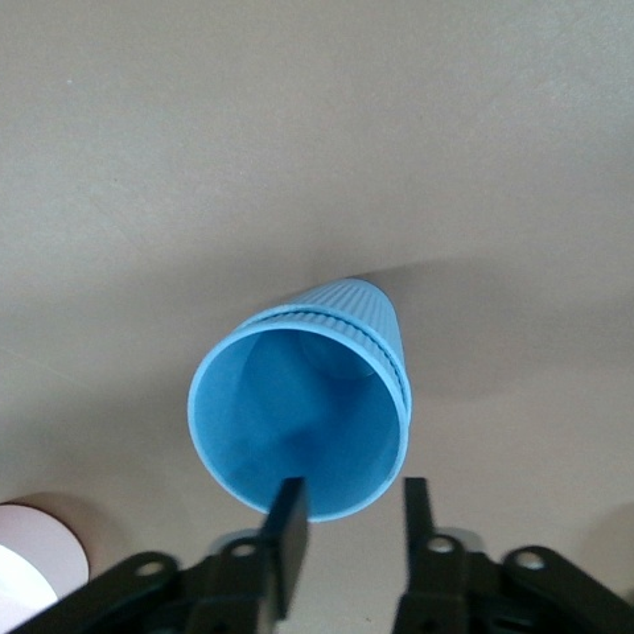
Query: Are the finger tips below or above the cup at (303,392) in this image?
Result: below
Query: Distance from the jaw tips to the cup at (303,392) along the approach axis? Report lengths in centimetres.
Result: roughly 9.5 centimetres
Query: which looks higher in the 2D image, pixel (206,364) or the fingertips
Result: pixel (206,364)
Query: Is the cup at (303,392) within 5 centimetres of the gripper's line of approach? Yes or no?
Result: yes
